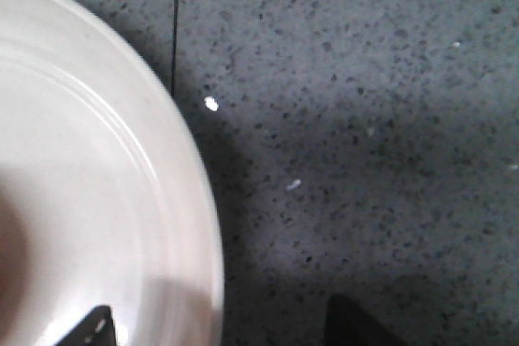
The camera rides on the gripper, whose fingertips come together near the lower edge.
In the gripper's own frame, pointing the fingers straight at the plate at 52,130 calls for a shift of 6.1 cm left and 4.0 cm up.
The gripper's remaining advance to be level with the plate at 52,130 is 6.2 cm.
